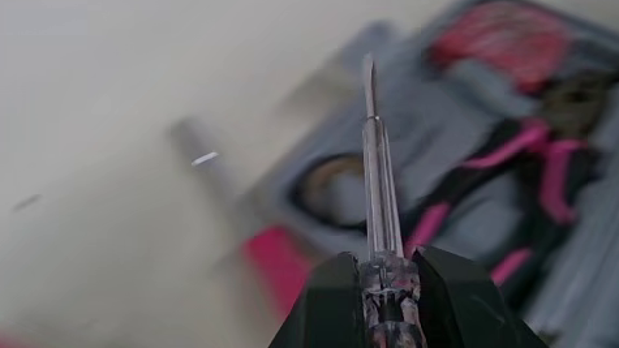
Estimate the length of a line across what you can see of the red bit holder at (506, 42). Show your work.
Real size ≈ 6.2 cm
Opposite edges: (450, 27), (563, 59)
Apparent size = √((563 - 450)² + (59 - 27)²) = 117 px
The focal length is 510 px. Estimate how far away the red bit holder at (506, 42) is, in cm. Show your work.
Distance from the camera = focal length · real size / apparent size = 510 · 6.2 / 117 = 27.0 cm
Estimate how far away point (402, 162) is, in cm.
22.9
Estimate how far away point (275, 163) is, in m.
0.234
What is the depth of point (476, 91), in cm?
25.3
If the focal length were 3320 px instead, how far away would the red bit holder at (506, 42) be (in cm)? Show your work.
Distance from the camera = focal length · real size / apparent size = 3320 · 6.2 / 117 = 175.9 cm
